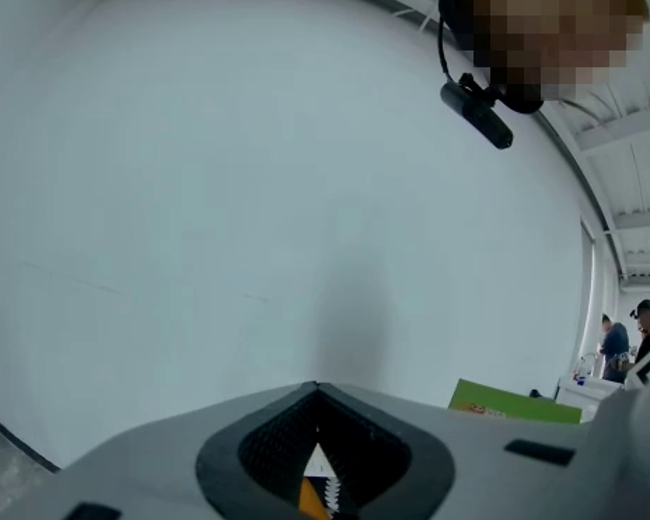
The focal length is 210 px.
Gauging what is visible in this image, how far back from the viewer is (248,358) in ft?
1.591

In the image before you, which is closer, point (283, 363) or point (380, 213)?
point (283, 363)

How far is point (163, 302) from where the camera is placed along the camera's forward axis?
441 millimetres

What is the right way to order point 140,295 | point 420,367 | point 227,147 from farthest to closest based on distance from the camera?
1. point 420,367
2. point 227,147
3. point 140,295

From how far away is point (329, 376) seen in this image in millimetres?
534

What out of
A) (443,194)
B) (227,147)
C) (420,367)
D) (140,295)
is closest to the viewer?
(140,295)

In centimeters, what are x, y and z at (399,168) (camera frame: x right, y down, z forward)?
(24.6, -30.1, 65.6)

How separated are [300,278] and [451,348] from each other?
1.941 ft

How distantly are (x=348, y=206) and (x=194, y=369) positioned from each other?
1.989 ft

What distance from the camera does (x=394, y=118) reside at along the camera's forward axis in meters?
0.677

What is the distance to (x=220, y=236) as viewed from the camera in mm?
495

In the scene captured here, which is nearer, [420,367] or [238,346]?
[238,346]

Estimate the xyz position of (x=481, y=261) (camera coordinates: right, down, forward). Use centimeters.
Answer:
(60.8, -0.4, 72.4)

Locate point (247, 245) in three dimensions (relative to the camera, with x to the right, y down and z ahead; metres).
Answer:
(-0.194, -0.037, 0.511)

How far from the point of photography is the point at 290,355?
1.684 ft

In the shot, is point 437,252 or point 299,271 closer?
point 299,271

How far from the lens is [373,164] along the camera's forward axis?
0.630 metres

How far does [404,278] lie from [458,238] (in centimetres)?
28.7

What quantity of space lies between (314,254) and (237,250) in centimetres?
19.7

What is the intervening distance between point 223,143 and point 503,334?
4.160ft

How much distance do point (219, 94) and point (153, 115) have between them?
0.687 ft

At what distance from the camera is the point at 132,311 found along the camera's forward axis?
41.4 cm

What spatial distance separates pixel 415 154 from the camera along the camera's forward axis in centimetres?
68.1
